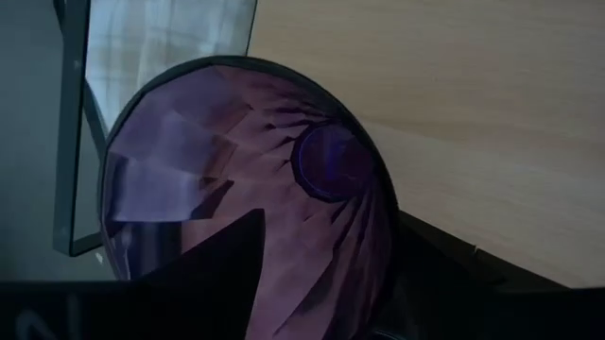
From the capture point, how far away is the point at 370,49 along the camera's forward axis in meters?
0.21

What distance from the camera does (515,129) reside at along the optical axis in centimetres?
19.5

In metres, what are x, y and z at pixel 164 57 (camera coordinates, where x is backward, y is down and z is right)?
(-0.259, -0.099, -0.119)

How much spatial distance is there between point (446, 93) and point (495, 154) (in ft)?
0.17

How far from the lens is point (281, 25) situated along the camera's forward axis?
23.1cm

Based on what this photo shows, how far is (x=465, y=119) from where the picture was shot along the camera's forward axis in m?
0.20

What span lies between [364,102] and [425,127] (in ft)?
0.15

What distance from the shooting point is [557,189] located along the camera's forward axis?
19.3 cm

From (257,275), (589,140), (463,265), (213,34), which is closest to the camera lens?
(463,265)

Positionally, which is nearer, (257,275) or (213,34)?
(257,275)

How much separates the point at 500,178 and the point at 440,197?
0.04 m

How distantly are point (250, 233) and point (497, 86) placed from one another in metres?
0.19

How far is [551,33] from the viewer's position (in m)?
0.18

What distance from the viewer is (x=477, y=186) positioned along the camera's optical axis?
0.21 meters

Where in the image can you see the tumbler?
(236, 161)

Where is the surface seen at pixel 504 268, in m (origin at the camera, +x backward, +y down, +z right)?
(-0.065, 0.021, 0.043)

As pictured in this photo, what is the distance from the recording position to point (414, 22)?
20.4 centimetres
